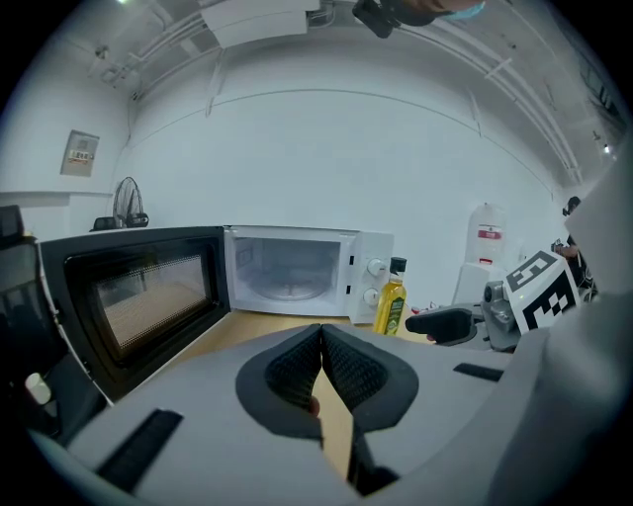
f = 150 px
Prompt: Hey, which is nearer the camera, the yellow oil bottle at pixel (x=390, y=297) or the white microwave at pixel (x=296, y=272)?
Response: the yellow oil bottle

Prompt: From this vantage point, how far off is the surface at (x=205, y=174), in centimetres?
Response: around 94.5 cm

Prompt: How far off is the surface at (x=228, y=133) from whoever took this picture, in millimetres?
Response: around 894 mm

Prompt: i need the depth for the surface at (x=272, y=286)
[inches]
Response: around 19.0 in

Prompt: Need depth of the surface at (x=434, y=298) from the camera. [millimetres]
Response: around 1003 mm

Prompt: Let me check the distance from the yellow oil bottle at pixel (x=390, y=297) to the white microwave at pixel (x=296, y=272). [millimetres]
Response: around 414 mm

